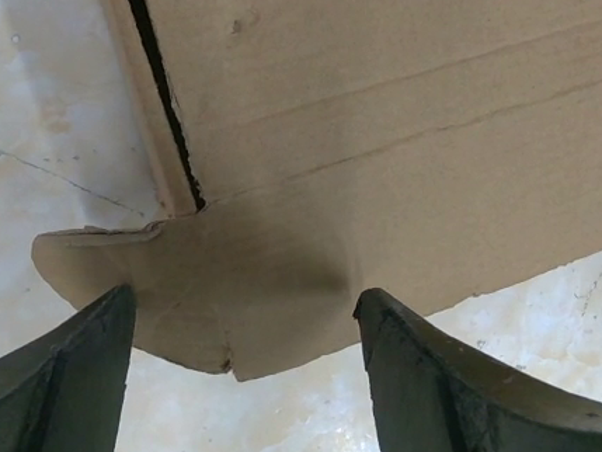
**Question:** Is pixel [445, 10] further back in the scene than pixel [286, 375]?
**Answer:** No

**Question:** Let me check the distance from pixel [286, 375] to pixel [327, 159].
**Answer:** Approx. 11.2 centimeters

**Question:** So how far away from us is pixel [327, 159] in this picture?
**Answer:** Approx. 14.2 centimeters

**Question:** Pixel [190, 10] and pixel [372, 188]: which of them is farther from the lens?
**Answer:** Pixel [372, 188]

